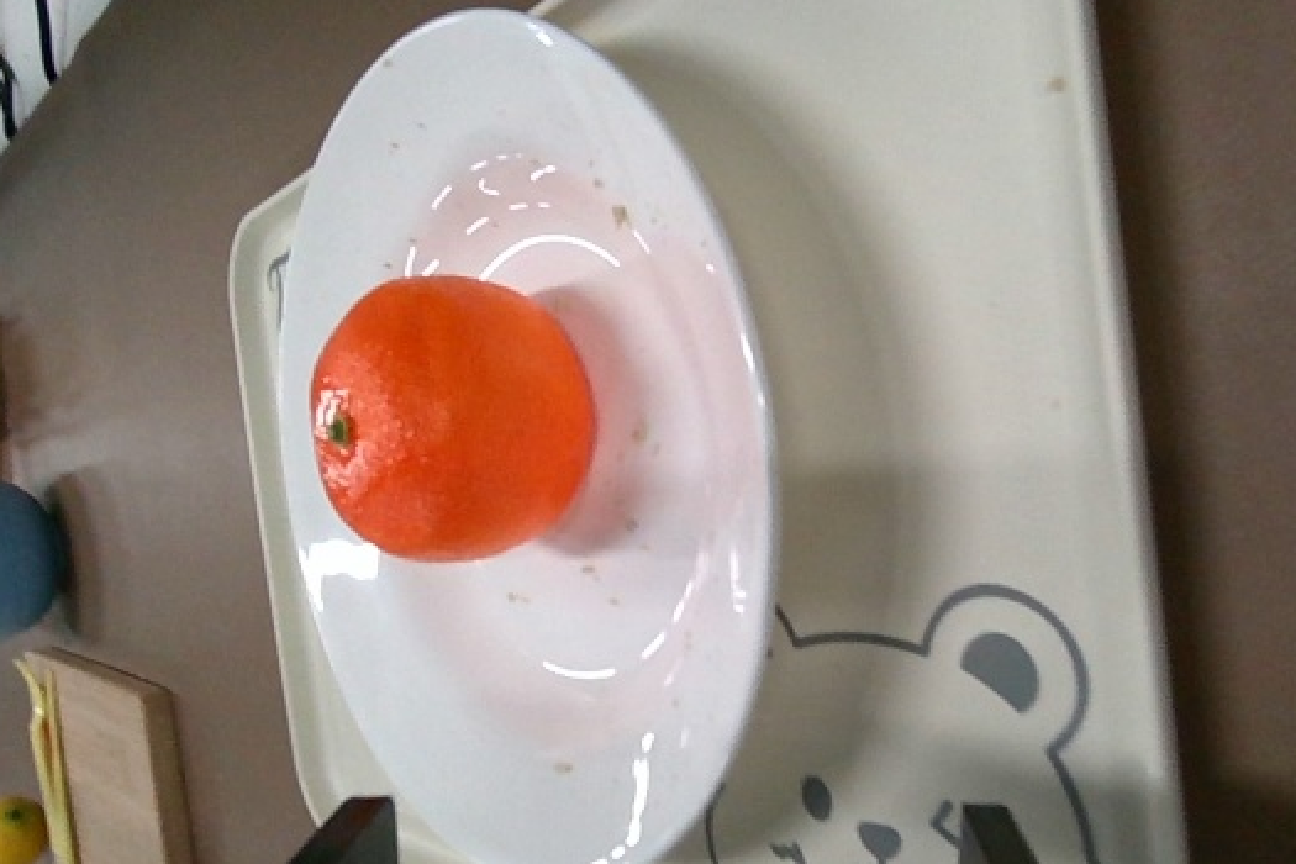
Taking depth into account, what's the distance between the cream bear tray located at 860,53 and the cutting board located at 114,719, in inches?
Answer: Approx. 25.5 inches.
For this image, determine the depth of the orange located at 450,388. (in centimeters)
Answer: Approx. 20.6 centimeters.
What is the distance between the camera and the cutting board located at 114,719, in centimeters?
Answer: Approx. 61.2 centimeters.
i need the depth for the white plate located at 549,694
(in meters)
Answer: Approx. 0.268 meters.
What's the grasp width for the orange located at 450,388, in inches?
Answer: Approx. 2.6 inches.
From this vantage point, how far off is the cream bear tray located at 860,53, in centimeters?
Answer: Approx. 19.4 centimeters.
